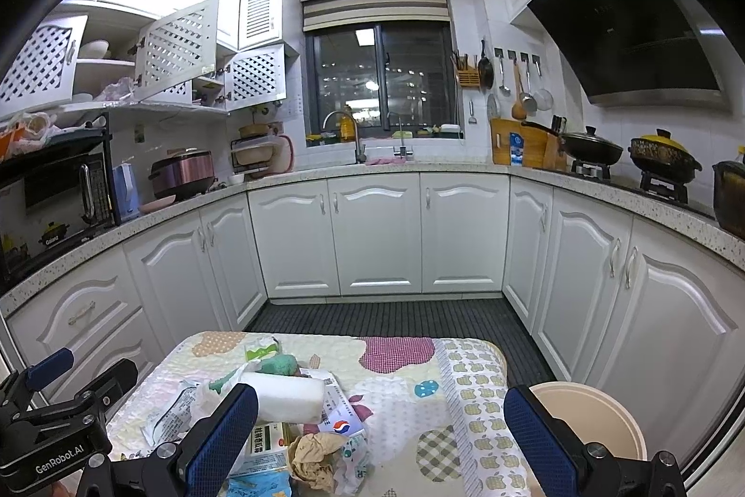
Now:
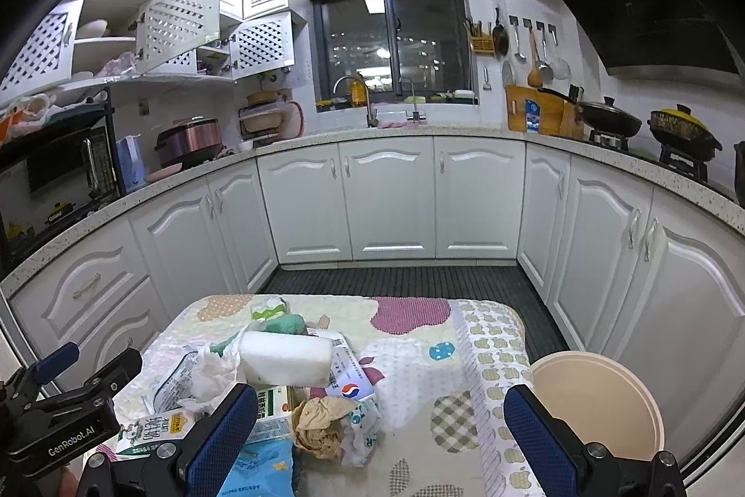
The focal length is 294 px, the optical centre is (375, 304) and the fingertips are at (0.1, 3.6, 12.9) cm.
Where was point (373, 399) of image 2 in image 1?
[363, 435]
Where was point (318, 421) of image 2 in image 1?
[313, 455]
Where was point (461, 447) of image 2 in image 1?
[445, 477]
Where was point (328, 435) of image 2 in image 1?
[321, 468]
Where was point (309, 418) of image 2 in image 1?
[304, 452]
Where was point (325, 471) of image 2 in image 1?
out of view
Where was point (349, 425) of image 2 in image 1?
[340, 458]
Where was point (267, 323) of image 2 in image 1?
[262, 364]
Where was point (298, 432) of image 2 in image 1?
[294, 465]
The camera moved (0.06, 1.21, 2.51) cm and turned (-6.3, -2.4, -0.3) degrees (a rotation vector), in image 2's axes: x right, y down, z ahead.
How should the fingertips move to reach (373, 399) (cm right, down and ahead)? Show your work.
Same point in image 1: (363, 435)
Lens distortion: small
Corrected for the turn = (363, 435) rotated by (6.3, 2.4, 0.3) degrees = (375, 398)
Parallax in x = 375 − 373 = 2 px, too small to triangulate
Depth by eye ≈ 28.2 cm
Right of the camera ≈ -0.2 cm
Down from the camera ≈ 9.5 cm
From the fingertips = (right, down, depth) − fingertips = (-0.2, 9.5, 28.2) − (0.1, 3.6, 12.9) = (-0.3, 5.9, 15.3) cm
Between the fingers? no
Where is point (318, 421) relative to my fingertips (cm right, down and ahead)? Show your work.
Same point in image 1: (313, 455)
Lens distortion: too large to triangulate
Depth by eye ≈ 23.6 cm
Right of the camera ≈ -4.9 cm
Down from the camera ≈ 10.1 cm
From the fingertips = (right, down, depth) − fingertips = (-4.9, 10.1, 23.6) − (0.1, 3.6, 12.9) = (-5.0, 6.5, 10.7) cm
Between the fingers? no
